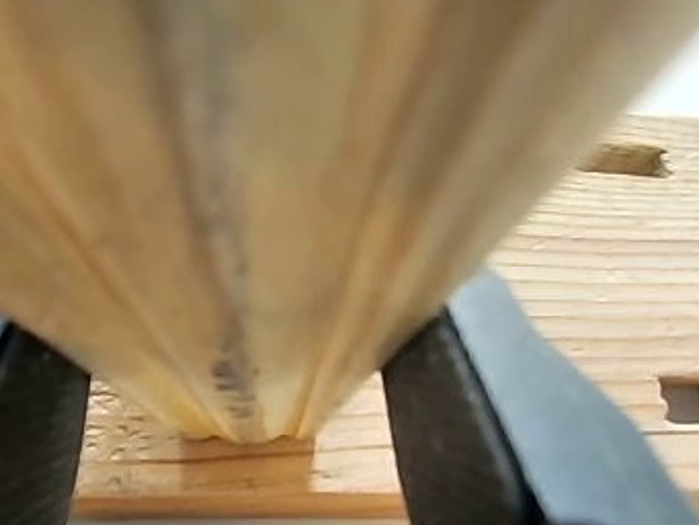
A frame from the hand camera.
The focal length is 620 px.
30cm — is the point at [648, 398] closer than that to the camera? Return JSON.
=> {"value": true}
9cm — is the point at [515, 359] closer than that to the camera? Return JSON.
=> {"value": true}
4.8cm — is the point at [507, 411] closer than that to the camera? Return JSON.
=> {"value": false}
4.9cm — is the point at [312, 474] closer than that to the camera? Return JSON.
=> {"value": false}
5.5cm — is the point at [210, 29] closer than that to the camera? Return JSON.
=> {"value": true}
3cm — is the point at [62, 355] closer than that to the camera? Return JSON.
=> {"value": false}
